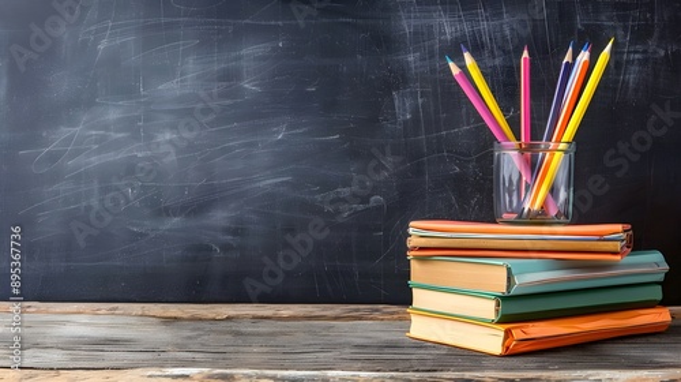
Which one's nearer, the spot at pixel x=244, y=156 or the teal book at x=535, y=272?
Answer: the teal book at x=535, y=272
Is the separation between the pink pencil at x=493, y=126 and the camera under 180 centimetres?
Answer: yes
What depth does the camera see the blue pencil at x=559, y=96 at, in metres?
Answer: 1.311 metres
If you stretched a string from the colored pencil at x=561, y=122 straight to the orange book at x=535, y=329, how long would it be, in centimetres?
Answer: 22.7 centimetres
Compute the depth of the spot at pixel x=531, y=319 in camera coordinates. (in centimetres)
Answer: 119.8 centimetres
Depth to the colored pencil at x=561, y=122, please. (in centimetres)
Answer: 130.7 centimetres
